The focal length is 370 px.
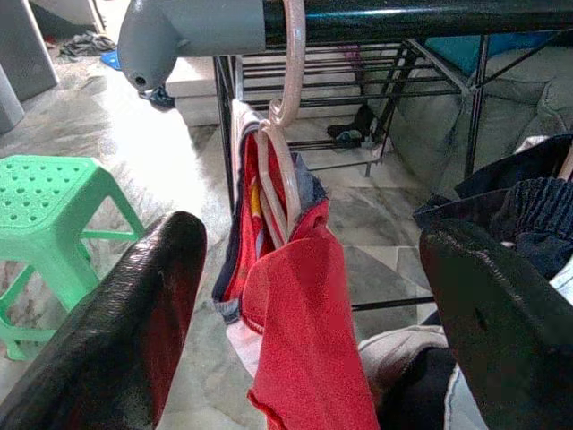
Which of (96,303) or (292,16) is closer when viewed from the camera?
(96,303)

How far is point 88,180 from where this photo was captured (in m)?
0.718

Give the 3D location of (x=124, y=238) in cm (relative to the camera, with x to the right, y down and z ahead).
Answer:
(-45.8, 6.8, 100.6)

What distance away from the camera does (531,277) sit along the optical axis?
0.066 meters

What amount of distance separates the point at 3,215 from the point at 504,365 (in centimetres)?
77.2

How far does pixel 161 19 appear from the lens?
0.123 m

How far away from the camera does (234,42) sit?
0.442 ft

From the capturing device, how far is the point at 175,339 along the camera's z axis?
0.078 m

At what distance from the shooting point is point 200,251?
93 mm

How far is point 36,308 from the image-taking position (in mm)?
950

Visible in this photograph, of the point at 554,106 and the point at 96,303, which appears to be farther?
the point at 554,106

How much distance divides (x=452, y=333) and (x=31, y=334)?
0.966 meters

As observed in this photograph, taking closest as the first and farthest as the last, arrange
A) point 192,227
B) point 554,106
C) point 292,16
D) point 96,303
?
point 96,303
point 192,227
point 292,16
point 554,106

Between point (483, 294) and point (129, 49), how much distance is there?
0.407 feet

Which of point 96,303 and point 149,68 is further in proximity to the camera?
point 149,68

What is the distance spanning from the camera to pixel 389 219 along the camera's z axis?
1.196 meters

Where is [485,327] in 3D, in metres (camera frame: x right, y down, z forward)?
(0.040, 0.023, 0.074)

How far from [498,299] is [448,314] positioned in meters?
0.024

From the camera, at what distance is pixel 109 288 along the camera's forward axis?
0.209 feet

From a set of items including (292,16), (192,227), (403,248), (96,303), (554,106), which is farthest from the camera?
(403,248)

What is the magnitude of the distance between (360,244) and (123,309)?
1083 millimetres

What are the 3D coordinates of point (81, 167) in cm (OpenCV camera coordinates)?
(-42.2, -9.5, 73.8)

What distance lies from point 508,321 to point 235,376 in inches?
35.00
